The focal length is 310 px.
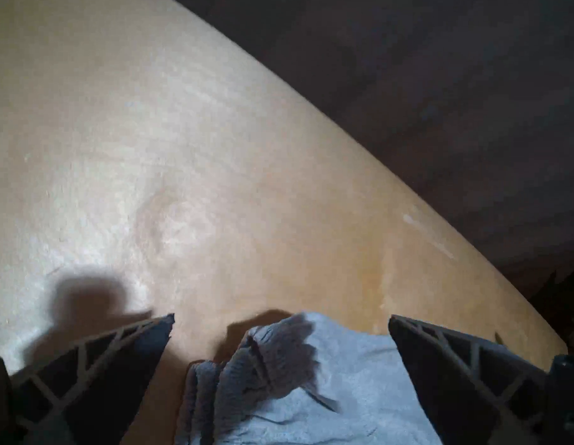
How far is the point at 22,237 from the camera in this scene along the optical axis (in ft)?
0.48

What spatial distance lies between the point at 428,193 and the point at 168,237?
1.10 metres

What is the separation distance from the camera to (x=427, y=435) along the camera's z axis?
0.26 meters

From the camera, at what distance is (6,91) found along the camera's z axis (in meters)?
0.16

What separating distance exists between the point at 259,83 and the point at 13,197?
0.709 ft

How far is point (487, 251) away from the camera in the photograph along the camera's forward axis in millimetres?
1261

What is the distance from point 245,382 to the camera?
0.600 feet

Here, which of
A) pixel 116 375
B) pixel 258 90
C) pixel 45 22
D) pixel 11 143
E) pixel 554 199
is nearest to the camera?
pixel 116 375

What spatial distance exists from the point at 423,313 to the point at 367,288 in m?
0.09

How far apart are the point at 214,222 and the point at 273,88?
152 mm

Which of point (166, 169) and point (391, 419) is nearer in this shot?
point (166, 169)

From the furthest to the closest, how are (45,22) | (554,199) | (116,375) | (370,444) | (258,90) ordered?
(554,199)
(258,90)
(370,444)
(45,22)
(116,375)

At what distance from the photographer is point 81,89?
18.7 cm

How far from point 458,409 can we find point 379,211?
0.27m

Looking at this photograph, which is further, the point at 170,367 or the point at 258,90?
the point at 258,90

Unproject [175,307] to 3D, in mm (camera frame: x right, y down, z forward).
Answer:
(-69, 52, 185)

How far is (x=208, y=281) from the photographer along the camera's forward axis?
201mm

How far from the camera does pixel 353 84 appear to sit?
2.782 feet

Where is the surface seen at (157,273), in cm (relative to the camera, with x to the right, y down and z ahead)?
(-8.0, 3.1, 18.5)

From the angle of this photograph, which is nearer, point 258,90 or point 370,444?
point 370,444

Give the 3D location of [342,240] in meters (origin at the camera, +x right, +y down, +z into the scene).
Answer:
(0.052, 0.016, 0.281)

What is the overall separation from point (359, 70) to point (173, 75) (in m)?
0.70

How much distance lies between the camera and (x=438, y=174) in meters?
1.03
